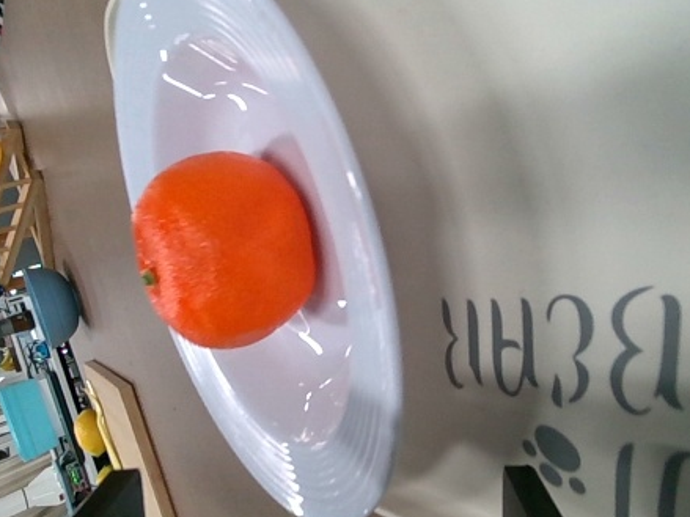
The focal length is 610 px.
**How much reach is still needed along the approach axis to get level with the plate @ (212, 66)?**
8.6cm along the approach axis.

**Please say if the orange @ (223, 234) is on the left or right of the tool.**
From what I can see, left.

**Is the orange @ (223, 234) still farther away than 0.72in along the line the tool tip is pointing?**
yes

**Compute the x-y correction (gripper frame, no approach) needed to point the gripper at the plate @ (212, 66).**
Go 4.7cm left and 12.3cm up.

